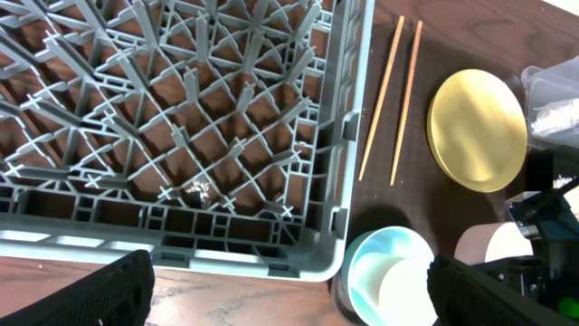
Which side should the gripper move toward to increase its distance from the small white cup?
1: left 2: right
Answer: 1
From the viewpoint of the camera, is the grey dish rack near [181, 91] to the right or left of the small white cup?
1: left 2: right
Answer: 1
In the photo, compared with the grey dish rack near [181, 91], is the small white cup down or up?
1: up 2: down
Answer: 2
